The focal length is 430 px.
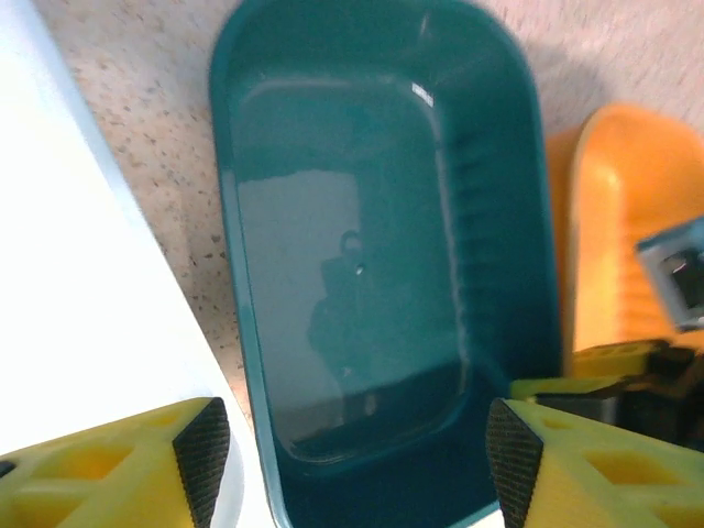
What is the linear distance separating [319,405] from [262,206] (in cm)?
11.2

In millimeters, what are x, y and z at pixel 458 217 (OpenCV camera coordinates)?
(67, -29, 272)

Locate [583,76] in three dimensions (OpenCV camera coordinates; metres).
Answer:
(0.185, -0.149, 0.338)

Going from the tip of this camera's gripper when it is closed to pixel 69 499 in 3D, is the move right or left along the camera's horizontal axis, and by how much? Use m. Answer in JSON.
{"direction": "left", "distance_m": 0.039}

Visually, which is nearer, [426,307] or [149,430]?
[149,430]

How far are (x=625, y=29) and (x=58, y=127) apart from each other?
42.6 centimetres

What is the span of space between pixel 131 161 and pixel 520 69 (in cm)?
19.8

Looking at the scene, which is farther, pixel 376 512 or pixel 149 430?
pixel 376 512

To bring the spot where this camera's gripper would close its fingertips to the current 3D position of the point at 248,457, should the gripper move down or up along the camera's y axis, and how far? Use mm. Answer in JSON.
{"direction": "down", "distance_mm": 39}

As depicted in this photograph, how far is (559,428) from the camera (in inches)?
2.90

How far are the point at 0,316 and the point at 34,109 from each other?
0.282 feet

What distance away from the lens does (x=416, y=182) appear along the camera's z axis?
10.30 inches

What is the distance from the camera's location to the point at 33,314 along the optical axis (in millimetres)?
176

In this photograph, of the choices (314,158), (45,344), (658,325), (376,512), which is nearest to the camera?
(45,344)

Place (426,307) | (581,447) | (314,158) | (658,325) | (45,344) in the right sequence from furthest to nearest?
1. (658,325)
2. (426,307)
3. (314,158)
4. (45,344)
5. (581,447)

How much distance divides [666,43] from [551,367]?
1.165 feet

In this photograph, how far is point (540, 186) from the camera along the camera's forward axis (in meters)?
0.23

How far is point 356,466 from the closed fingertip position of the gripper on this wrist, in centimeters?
16.1

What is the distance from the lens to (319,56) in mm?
223

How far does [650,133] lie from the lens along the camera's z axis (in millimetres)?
303

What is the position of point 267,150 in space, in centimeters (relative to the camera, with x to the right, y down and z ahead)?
(-4.3, -5.8, 21.9)

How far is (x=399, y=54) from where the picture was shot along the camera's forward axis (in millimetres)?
234

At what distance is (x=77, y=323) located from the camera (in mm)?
183

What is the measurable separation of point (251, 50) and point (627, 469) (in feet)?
0.65

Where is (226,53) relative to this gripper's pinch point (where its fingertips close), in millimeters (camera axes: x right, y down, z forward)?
(-46, -108, 57)

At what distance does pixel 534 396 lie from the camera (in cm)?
20.4

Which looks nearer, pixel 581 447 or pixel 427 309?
pixel 581 447
